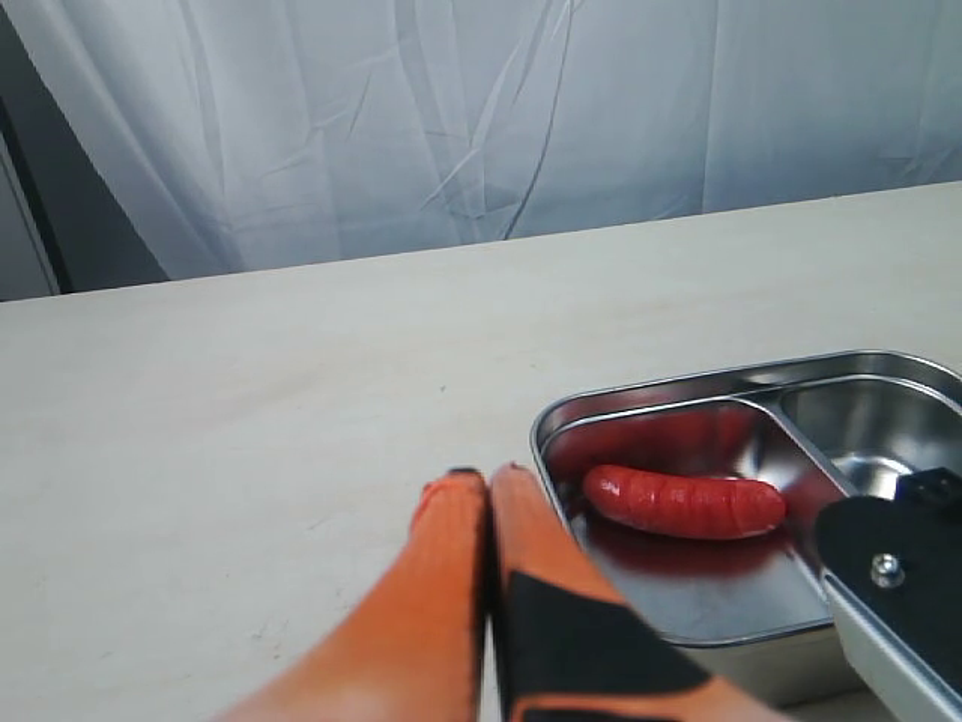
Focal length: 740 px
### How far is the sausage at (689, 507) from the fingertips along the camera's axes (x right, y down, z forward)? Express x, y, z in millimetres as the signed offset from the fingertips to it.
(97, 53, 230)

